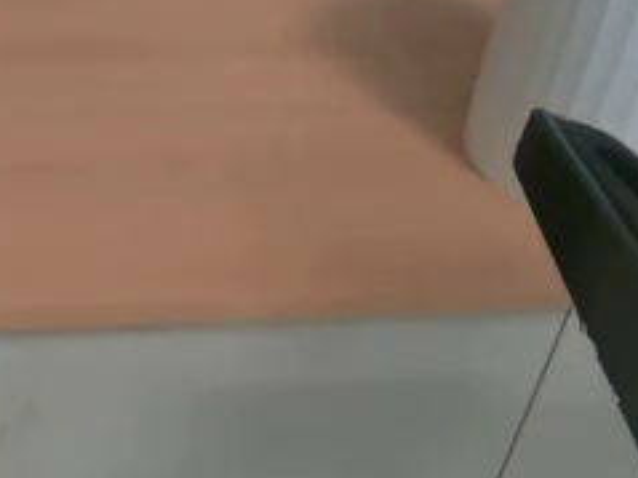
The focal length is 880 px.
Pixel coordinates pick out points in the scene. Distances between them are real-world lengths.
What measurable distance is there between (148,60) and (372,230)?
0.227 m

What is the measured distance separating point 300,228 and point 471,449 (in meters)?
0.210

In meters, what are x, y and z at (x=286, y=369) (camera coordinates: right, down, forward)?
(-0.020, 0.074, 0.505)

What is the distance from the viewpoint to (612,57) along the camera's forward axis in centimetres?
45.3

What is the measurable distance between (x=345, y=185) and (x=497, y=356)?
0.423ft

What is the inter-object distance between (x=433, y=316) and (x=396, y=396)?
0.291 ft

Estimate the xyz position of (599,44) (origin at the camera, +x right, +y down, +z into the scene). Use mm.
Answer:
(133, -95, 452)

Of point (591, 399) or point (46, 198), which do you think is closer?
point (46, 198)

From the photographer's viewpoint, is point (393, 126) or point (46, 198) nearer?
point (46, 198)

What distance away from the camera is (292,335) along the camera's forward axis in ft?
1.548

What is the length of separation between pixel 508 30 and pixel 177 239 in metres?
0.215

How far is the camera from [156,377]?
0.492 meters

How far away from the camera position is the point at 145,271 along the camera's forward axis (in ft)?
1.486

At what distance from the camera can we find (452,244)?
0.498 meters

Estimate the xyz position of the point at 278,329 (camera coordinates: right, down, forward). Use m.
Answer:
(-0.023, 0.047, 0.462)

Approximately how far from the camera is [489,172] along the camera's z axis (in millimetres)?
539

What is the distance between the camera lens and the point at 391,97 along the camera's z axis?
1.989 feet

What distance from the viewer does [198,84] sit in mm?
596

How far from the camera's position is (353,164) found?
0.546m

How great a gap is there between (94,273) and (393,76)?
28.1 cm

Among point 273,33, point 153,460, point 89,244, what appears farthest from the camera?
point 273,33

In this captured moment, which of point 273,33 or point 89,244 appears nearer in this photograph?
point 89,244

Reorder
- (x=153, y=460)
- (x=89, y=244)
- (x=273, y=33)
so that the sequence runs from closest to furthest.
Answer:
(x=89, y=244) < (x=153, y=460) < (x=273, y=33)
